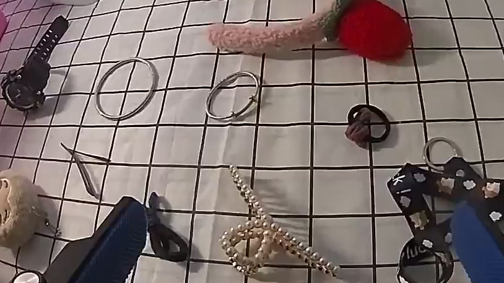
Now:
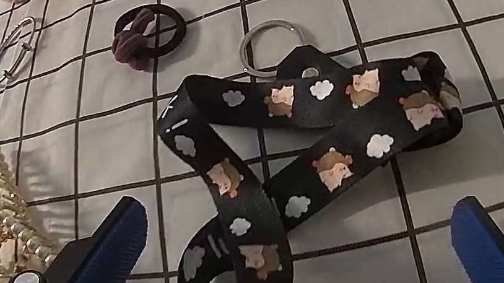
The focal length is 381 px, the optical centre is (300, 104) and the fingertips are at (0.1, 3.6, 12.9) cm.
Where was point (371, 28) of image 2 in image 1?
[489, 153]
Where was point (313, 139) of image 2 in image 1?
[456, 205]
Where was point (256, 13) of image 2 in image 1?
[431, 129]
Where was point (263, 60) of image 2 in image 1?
[435, 159]
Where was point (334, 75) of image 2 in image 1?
[475, 178]
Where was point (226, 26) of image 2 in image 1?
[414, 132]
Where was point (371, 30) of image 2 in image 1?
[489, 154]
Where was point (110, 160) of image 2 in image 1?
[337, 198]
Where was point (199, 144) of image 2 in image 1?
[412, 202]
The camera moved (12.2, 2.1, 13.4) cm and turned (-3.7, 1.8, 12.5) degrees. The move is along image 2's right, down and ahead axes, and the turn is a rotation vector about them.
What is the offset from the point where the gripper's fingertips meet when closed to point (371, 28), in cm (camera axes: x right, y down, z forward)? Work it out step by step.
In image 1: (489, 153)
Lens distortion: too large to triangulate
Depth ≈ 16.2 cm
Right of the camera = (x - centre x) · depth / focal length = (371 - 300) · 16.2 / 381 = 3.0 cm
Down from the camera = (y - centre y) · depth / focal length = (28 - 104) · 16.2 / 381 = -3.2 cm
From the fingertips = (right, down, depth) - fingertips = (3.0, -3.2, 16.2) - (0.1, 3.6, 12.9) = (2.9, -6.8, 3.3) cm
Between the fingers? no
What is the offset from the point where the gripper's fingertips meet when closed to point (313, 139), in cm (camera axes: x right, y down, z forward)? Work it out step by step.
In image 1: (456, 205)
Lens distortion: too large to triangulate
Depth ≈ 14.6 cm
Right of the camera = (x - centre x) · depth / focal length = (313 - 300) · 14.6 / 381 = 0.5 cm
Down from the camera = (y - centre y) · depth / focal length = (139 - 104) · 14.6 / 381 = 1.3 cm
From the fingertips = (right, down, depth) - fingertips = (0.5, 1.3, 14.6) - (0.1, 3.6, 12.9) = (0.4, -2.3, 1.7) cm
Between the fingers? no
